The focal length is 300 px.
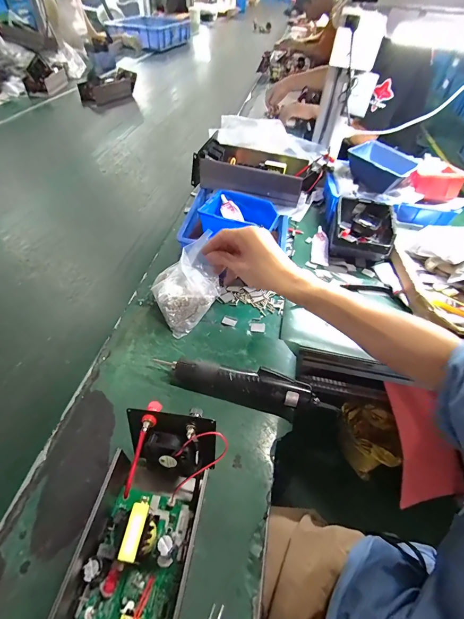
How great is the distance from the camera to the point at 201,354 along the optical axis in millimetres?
485

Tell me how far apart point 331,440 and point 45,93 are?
174.1cm

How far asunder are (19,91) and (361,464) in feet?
6.270

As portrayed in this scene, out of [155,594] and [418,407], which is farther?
[418,407]

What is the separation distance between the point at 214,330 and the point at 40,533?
1.094 ft

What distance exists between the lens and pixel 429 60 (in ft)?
2.796

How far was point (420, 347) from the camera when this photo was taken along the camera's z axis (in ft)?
1.230

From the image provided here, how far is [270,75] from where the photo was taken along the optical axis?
1564mm

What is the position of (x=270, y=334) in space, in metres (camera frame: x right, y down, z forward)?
(0.066, 0.043, 0.516)

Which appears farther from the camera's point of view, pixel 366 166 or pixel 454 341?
pixel 366 166

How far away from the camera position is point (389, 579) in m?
0.372

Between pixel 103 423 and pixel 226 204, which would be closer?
pixel 103 423

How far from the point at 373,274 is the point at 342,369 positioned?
0.230 m

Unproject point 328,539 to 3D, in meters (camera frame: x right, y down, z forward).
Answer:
(0.148, 0.352, 0.460)

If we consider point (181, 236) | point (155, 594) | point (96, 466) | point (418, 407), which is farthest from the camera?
point (418, 407)

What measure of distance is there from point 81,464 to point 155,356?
0.170 m

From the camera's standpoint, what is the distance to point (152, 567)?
302mm

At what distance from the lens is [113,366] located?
458 millimetres

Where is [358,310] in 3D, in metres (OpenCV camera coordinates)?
(0.158, 0.002, 0.377)

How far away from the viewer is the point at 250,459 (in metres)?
0.393

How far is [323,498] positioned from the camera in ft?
3.400

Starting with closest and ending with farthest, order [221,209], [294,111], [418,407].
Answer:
[221,209] < [418,407] < [294,111]

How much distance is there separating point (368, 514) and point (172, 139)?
1.453 meters
